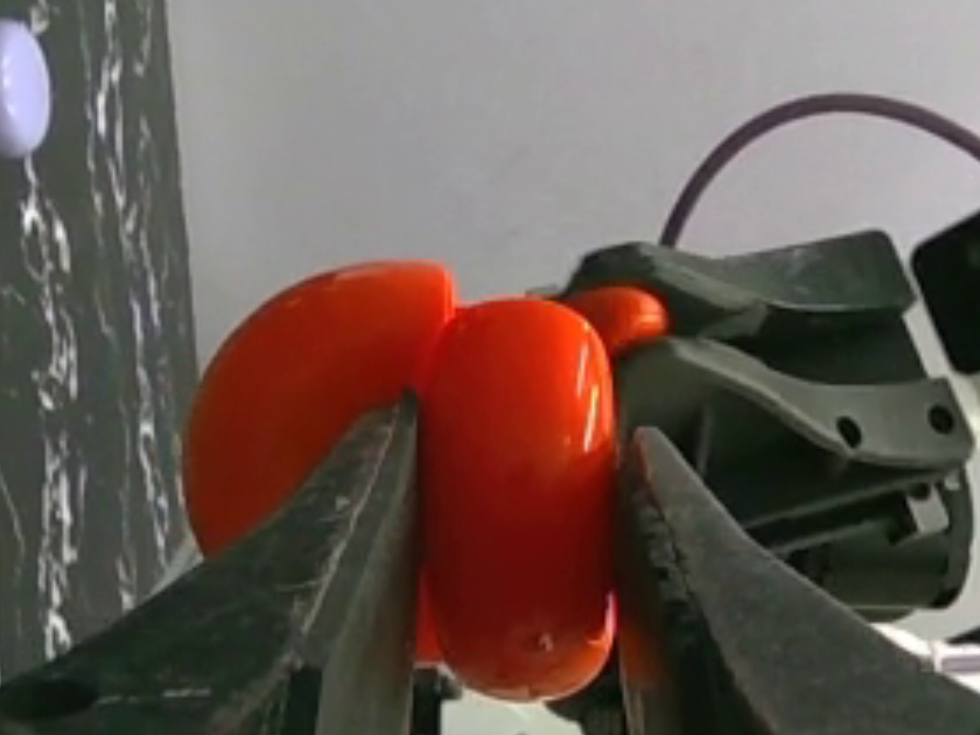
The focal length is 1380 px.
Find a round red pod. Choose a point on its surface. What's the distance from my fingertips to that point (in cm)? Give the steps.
Where the fingertips would meet: pixel (514, 443), depth ≈ 14.9 cm
Round red pod: pixel (523, 407), depth ≈ 13.4 cm
Forward = object depth − fingertip depth = 13.4 − 14.9 = -1.5 cm
Right of the fingertips ≈ 0.1 cm
Down from the fingertips ≈ -0.5 cm
Total distance = √(forward² + right² + down²) = √((-1.5)² + 0.1² + (-0.5)²) = 1.6 cm
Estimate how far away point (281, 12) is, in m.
0.818
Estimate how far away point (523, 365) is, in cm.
13.7
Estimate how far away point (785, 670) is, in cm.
7.9
